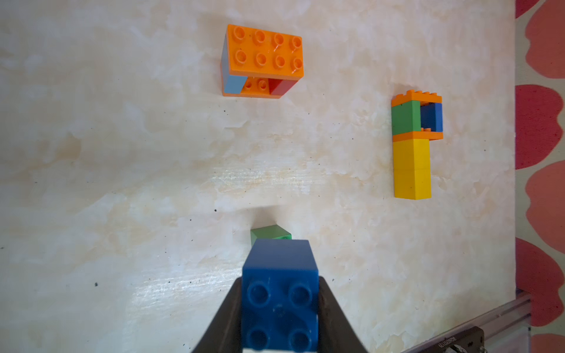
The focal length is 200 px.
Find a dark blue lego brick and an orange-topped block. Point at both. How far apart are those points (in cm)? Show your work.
Dark blue lego brick: at (279, 278), depth ≈ 7.8 cm
Orange-topped block: at (263, 53), depth ≈ 15.9 cm
Offset in the image plane ≈ 13.0 cm
Depth offset = 15.9 − 7.8 = 8.1 cm
Distance = √(offset in the image plane² + depth offset²) = √(13.0² + 8.1²) = 15.3 cm
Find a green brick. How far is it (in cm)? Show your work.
Pixel: (271, 232)
Opposite edges: (250, 237), (286, 231)
Span in pixels = √((286 − 250)² + (237 − 231)²) = 36 px
True span ≈ 3.7 cm
Depth = focal length × true span / span in pixels = 200 × 3.7 / 36 = 20.6 cm
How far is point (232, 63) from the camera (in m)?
0.151
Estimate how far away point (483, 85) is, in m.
0.383
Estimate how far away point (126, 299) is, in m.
0.174
